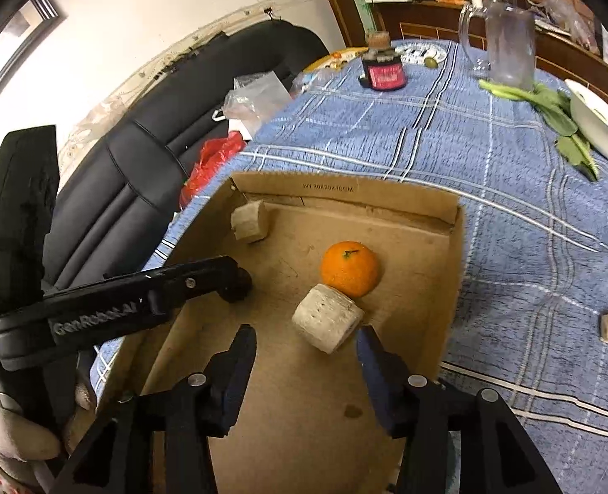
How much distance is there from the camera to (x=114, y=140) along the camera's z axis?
2.364 ft

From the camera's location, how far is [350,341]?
0.490ft

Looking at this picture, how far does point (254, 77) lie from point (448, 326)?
85.1 centimetres

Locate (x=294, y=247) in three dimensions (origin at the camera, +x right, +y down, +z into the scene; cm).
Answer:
(-0.8, 0.0, 20.4)

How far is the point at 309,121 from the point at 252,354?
0.952ft

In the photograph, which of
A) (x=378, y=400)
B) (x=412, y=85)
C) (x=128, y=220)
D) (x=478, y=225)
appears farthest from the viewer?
(x=128, y=220)

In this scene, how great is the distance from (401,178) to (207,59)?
104.2 centimetres

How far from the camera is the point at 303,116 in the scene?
0.311 m

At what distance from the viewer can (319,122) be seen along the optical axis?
29.4 cm

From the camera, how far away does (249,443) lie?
0.127m

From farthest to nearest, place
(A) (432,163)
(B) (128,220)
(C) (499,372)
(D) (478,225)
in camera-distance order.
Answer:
(B) (128,220)
(A) (432,163)
(D) (478,225)
(C) (499,372)

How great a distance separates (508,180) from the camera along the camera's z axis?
0.170 m

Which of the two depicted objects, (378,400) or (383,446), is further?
(383,446)

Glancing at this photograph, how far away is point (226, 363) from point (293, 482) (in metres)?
0.105

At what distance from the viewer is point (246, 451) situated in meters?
0.124

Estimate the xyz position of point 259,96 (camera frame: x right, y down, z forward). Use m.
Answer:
(-0.120, -0.414, 0.604)

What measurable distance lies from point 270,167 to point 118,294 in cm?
22.5

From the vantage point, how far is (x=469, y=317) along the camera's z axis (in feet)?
0.433

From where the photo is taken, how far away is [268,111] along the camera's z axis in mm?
627

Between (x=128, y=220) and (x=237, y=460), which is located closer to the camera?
(x=237, y=460)

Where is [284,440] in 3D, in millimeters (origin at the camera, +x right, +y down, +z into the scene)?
(-12, 119, 124)

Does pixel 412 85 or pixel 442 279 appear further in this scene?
pixel 412 85

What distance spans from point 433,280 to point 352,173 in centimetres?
12.8
